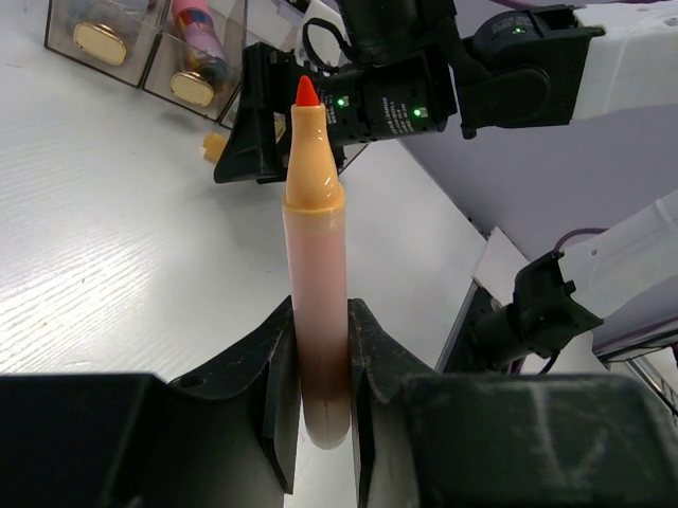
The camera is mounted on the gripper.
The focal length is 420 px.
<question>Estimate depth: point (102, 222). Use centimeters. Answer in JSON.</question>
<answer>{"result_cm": 30.5}</answer>
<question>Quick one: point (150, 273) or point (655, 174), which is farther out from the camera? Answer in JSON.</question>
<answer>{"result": "point (655, 174)"}</answer>
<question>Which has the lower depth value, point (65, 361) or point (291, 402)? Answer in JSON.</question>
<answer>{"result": "point (291, 402)"}</answer>
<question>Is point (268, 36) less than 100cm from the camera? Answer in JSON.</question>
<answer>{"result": true}</answer>
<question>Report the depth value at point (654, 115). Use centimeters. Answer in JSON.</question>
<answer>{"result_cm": 57.3}</answer>
